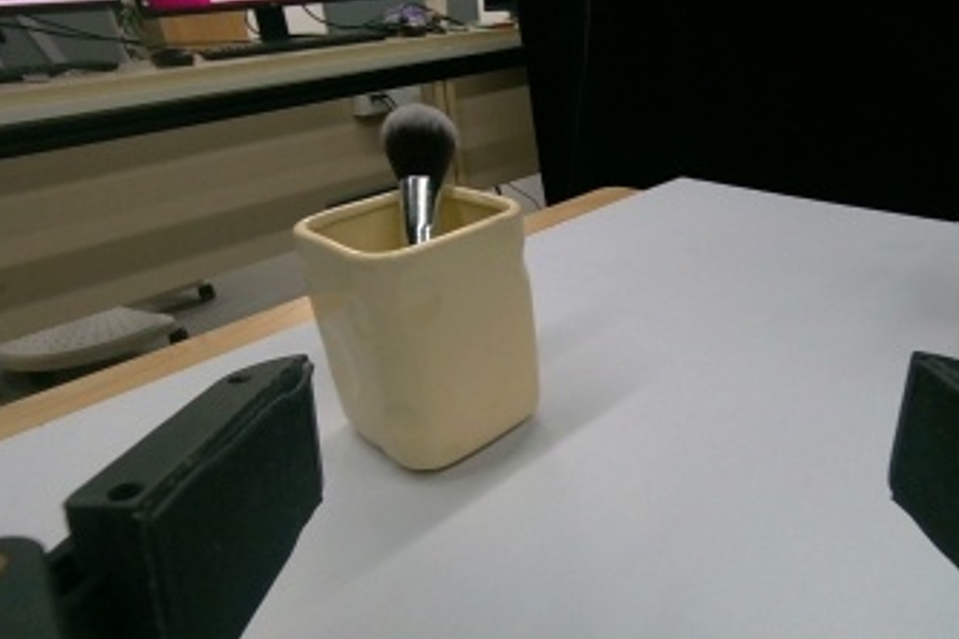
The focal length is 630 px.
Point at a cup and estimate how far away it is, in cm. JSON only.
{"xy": [421, 326], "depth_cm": 24.8}
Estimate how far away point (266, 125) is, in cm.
135.3
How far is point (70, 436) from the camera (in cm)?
34.2
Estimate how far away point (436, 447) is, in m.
0.28
